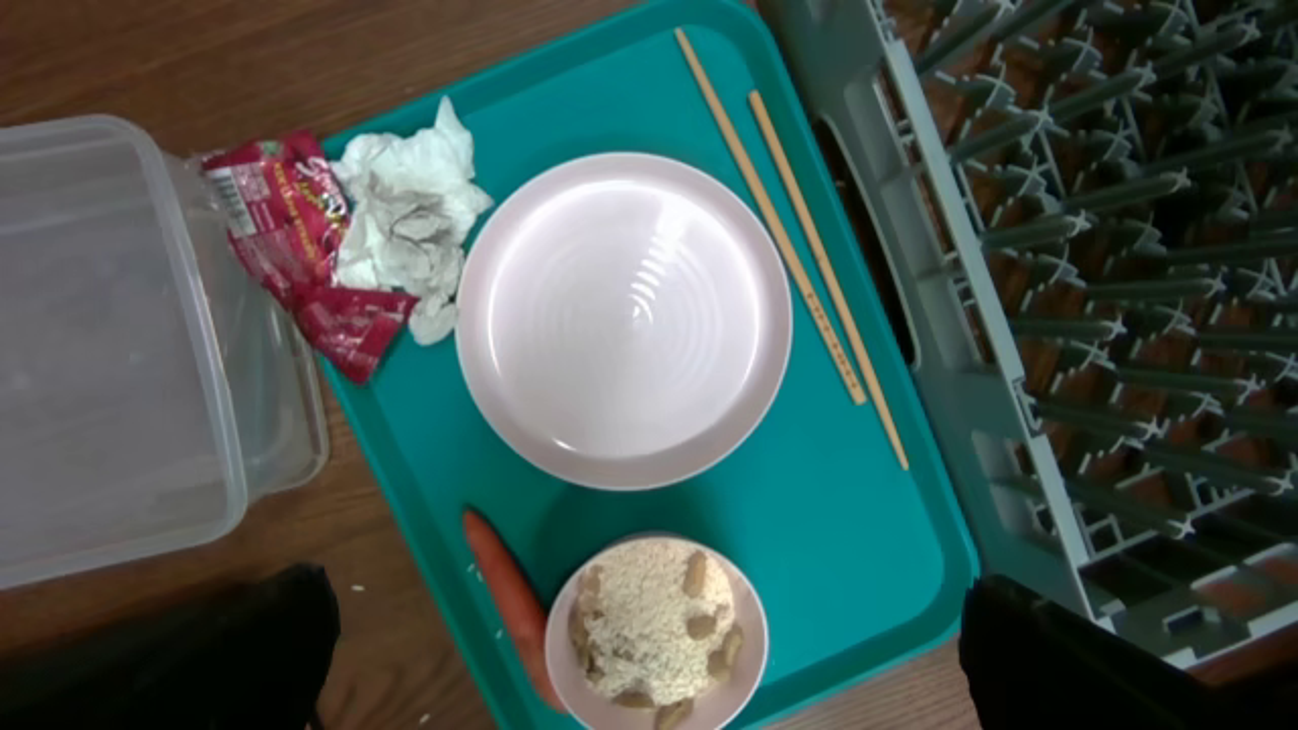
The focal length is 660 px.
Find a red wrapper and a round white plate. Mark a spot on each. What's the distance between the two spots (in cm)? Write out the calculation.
Red wrapper: pixel (272, 179), depth ≈ 33.8 cm
Round white plate: pixel (623, 331), depth ≈ 38.2 cm
Gap across the image ≈ 19.5 cm
Depth gap = 38.2 − 33.8 = 4.4 cm
Distance = √(gap across the image² + depth gap²) = √(19.5² + 4.4²) = 20.0 cm
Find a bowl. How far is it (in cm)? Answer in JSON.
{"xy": [723, 700], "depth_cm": 37.0}
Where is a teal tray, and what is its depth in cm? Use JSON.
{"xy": [836, 526], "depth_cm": 40.0}
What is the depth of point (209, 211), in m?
0.299
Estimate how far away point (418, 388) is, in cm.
38.2
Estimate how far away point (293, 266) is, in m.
0.345
